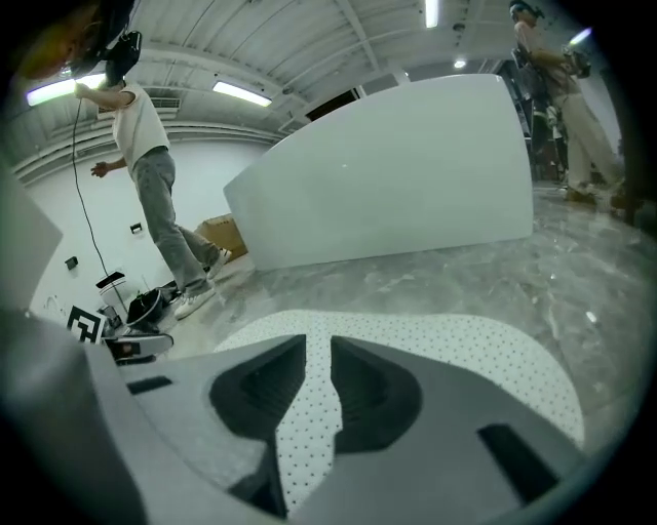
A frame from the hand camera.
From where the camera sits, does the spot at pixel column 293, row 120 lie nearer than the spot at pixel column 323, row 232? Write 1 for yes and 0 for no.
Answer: 0
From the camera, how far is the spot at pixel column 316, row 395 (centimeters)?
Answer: roughly 18.4 centimeters
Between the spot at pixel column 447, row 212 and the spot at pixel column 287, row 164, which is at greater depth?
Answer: the spot at pixel column 287, row 164
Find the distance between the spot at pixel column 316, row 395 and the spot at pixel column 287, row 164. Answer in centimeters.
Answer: roughly 70.6 centimeters
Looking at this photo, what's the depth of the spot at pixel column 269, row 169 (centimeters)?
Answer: roughly 59.8 centimeters
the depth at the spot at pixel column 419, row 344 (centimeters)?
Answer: roughly 20.7 centimeters
